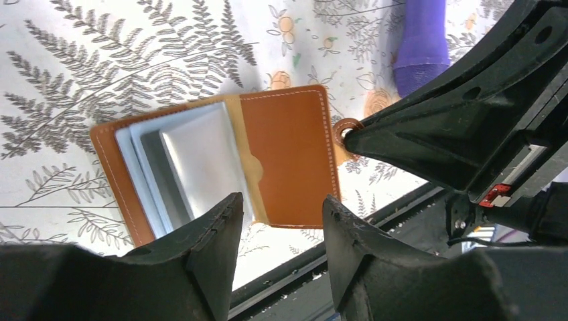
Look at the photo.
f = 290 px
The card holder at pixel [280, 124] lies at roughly nineteen centimetres from the camera.
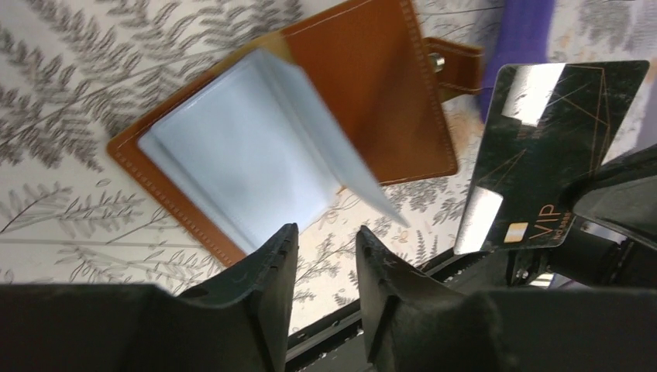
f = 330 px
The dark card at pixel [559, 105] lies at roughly twelve centimetres from the camera.
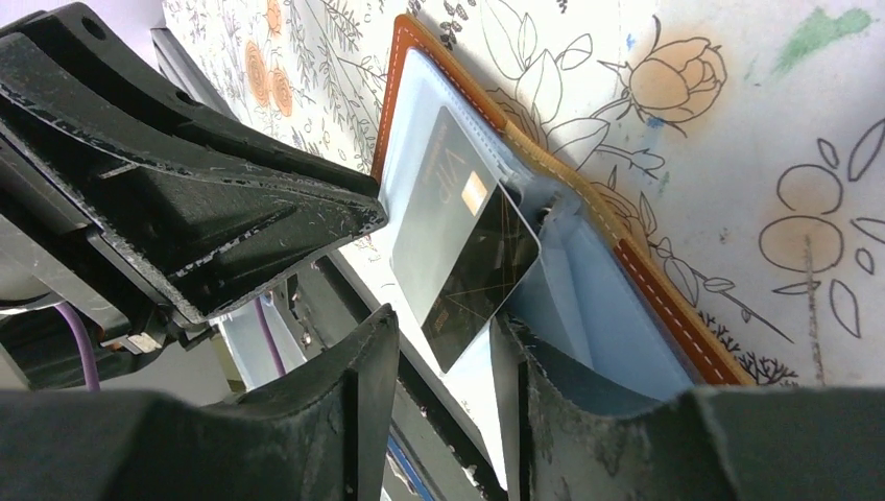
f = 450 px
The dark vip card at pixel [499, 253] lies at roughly twelve centimetres from the camera.
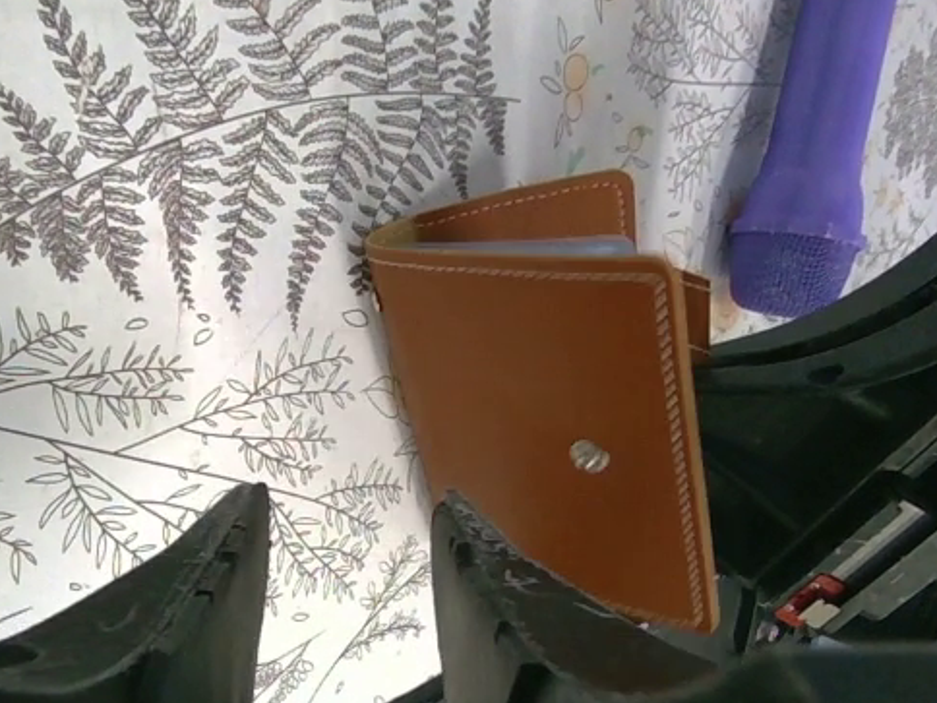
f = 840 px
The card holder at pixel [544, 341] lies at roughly eighteen centimetres from the camera.
